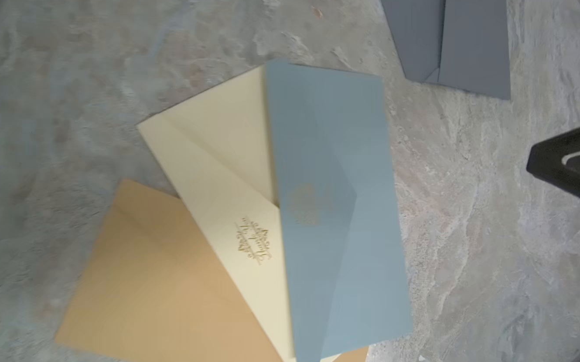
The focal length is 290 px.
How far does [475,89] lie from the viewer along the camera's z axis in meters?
0.292

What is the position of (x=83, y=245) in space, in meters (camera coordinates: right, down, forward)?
(-0.133, 0.041, 0.201)

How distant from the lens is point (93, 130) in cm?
21.6

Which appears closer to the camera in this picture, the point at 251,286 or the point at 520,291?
the point at 251,286

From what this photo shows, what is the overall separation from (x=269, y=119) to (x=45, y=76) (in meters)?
0.146

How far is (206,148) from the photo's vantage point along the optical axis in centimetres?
22.7

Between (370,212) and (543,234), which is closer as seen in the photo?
(370,212)

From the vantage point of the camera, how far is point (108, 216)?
20.7 cm

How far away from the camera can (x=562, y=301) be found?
0.270 m

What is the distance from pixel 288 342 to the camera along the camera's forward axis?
0.210m

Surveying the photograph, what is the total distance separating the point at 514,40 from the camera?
12.45 inches

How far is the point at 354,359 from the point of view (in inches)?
8.56

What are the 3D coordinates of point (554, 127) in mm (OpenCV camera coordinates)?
(296, -56, 309)

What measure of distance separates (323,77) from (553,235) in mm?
287

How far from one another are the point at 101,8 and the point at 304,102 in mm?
152

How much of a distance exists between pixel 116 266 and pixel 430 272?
0.246m

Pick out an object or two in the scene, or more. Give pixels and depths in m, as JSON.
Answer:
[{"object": "matte blue-grey envelope", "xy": [336, 216], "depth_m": 0.236}, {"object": "tan kraft envelope", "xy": [164, 272], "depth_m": 0.206}, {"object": "smooth cream envelope", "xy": [220, 181], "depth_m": 0.224}]
